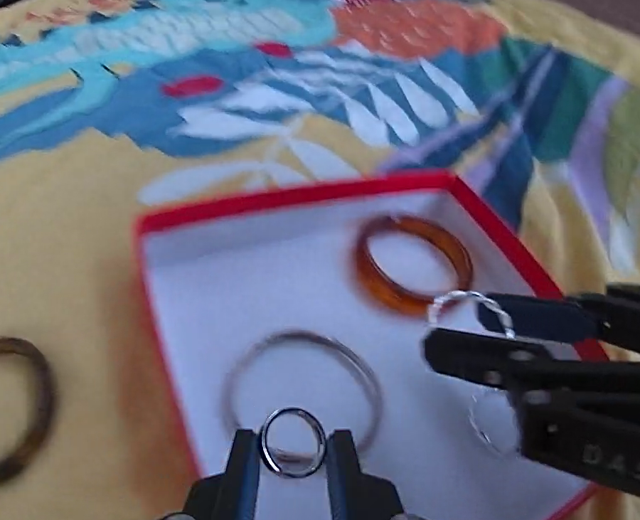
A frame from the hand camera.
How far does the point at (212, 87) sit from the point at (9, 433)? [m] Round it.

0.35 meters.

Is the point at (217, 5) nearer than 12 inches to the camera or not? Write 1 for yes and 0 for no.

0

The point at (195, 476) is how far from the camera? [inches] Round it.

6 inches.

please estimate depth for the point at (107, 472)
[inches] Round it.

6 inches.

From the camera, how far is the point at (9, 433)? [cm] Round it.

15 centimeters.

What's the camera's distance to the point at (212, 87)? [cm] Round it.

40 centimeters.

